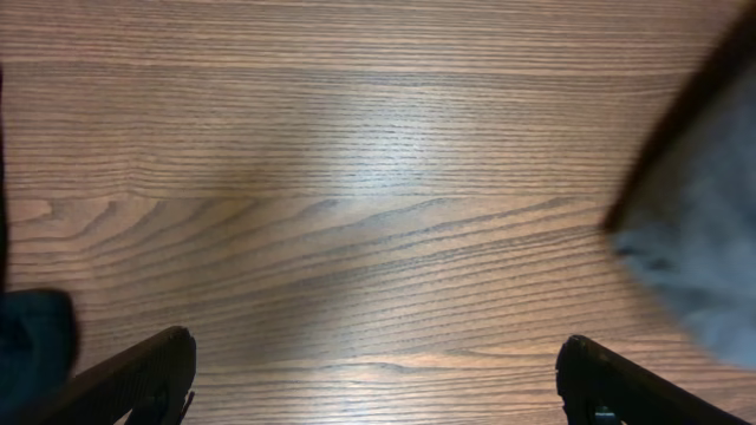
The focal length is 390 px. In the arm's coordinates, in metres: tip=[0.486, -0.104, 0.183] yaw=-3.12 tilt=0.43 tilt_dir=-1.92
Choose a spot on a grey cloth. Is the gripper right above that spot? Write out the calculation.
Grey cloth: at (683, 236)
Going straight down, the gripper lands at: (336, 245)
Offset right in the picture ≈ 0.253 m
Offset up in the picture ≈ 0.008 m
Picture right, in the arm's axes = (cos(yaw), sin(yaw)) = (cos(-3.12), sin(-3.12)) = (-1.000, -0.022)
Picture up, in the arm's axes = (-sin(yaw), cos(yaw)) = (0.022, -1.000)
Move = offset right × picture right + offset up × picture up = 0.253 × (-1.000, -0.022) + 0.008 × (0.022, -1.000) = (-0.253, -0.014) m
Target = tip + move = (0.486, -0.104) + (-0.253, -0.014) = (0.233, -0.118) m
Distance to move = √((-0.253)² + (-0.014)²) = 0.253 m
Lined up (within 0.02 m)? 0.253 ≥ 0.02, so no
